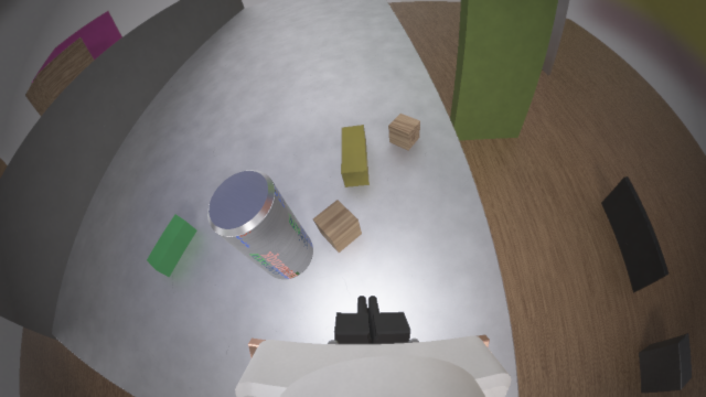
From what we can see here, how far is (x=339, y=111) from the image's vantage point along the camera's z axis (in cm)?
43.7

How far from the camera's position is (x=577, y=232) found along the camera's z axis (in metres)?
1.012

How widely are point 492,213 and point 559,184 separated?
21.21 inches

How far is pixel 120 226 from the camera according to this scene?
14.81 inches

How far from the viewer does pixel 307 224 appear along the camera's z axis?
1.046 feet

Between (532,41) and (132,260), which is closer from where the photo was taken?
(132,260)

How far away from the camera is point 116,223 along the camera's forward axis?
0.384 meters

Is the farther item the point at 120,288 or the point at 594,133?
the point at 594,133

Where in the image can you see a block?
[354,157]

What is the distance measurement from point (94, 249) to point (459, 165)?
729 mm

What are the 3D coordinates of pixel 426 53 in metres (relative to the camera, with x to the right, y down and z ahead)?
(0.706, -1.396, 2.159)

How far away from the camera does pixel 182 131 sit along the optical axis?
1.669 feet

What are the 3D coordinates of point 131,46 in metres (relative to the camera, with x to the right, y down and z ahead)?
(-0.769, -0.527, 0.554)

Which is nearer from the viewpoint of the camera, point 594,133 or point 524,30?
point 524,30

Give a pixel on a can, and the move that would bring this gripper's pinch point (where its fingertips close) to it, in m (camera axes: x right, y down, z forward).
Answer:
(260, 224), offset (-0.079, -0.048, 0.042)

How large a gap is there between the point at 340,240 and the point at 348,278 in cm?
4.2

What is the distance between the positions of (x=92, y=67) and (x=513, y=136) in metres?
2.056

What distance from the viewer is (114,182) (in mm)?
468

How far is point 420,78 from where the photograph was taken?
466 mm
